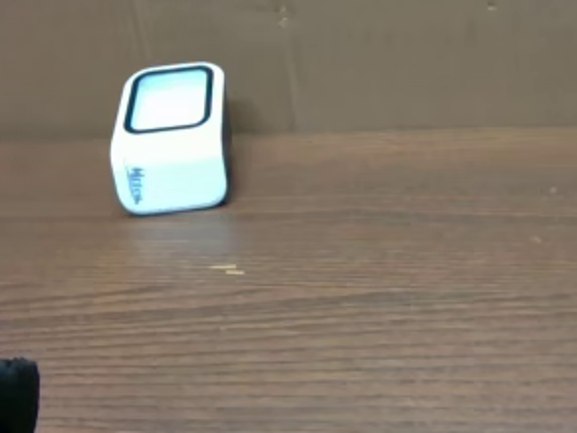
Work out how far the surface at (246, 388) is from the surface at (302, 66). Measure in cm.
35.8 cm
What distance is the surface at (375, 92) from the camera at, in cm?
61.8 cm
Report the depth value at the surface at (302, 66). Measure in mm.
624 mm
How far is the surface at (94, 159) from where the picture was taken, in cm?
66.1 cm
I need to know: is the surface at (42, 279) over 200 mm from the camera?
yes
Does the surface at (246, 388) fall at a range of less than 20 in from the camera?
yes
